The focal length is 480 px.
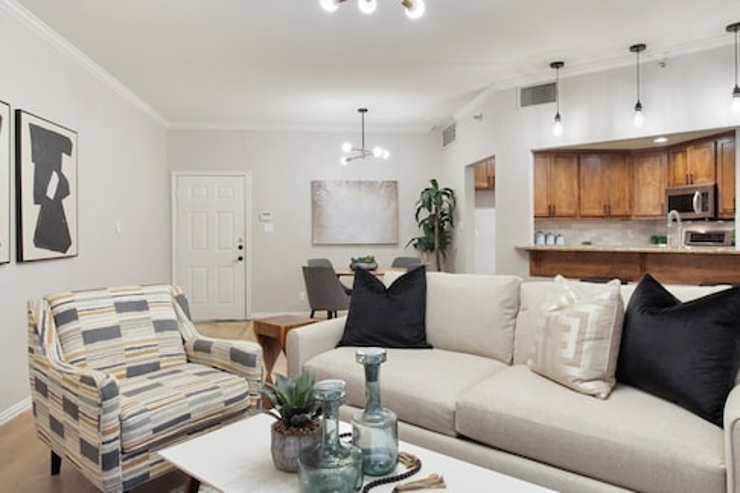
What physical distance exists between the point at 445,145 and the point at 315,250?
227cm

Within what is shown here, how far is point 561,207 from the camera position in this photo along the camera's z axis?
5938mm

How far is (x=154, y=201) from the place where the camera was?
5.82 m

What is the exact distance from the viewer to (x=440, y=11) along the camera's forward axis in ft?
10.4

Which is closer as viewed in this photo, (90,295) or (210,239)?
(90,295)

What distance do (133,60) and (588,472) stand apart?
4.27 metres

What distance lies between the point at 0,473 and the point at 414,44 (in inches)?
145

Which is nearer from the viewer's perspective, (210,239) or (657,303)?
(657,303)

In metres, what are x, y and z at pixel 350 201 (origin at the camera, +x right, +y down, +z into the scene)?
(-0.26, -0.62, 6.61)

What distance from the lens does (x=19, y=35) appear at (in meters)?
3.09

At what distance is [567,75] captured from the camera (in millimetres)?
4361

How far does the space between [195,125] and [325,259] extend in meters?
2.47

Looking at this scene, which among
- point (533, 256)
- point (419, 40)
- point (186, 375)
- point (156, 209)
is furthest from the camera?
point (156, 209)

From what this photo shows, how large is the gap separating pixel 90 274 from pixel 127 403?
2.63m

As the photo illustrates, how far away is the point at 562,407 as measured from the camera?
1819 millimetres

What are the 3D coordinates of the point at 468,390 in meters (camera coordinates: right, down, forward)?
(0.42, 0.62, 2.10)

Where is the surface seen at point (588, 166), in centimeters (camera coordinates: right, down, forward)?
(265, -98, 587)

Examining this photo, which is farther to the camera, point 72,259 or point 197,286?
point 197,286

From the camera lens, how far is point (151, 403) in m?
1.98

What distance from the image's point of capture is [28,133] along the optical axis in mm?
3139

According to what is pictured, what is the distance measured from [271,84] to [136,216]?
2.09m

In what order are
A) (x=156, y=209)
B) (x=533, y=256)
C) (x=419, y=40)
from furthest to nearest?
(x=156, y=209)
(x=533, y=256)
(x=419, y=40)

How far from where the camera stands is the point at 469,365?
2402mm
